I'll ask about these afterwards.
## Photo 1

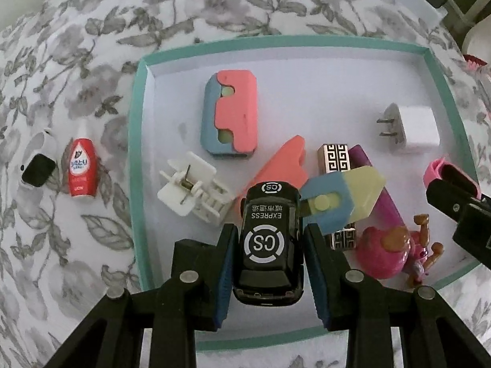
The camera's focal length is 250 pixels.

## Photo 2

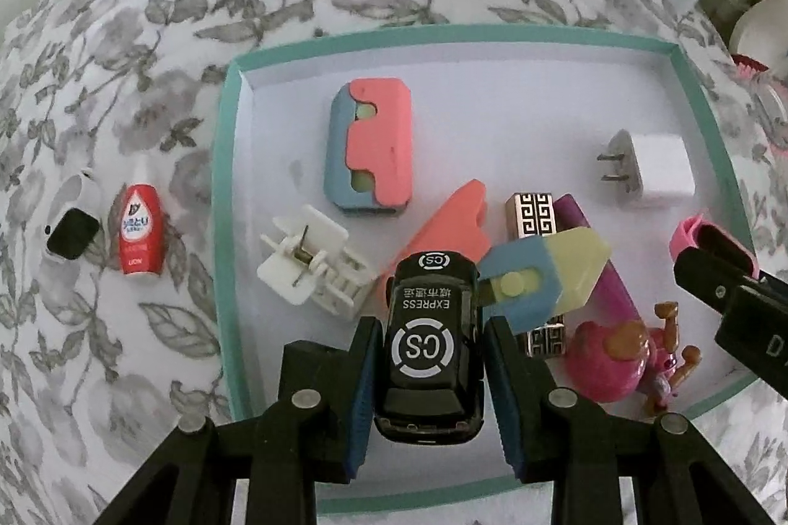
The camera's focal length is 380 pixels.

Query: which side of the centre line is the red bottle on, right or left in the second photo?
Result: left
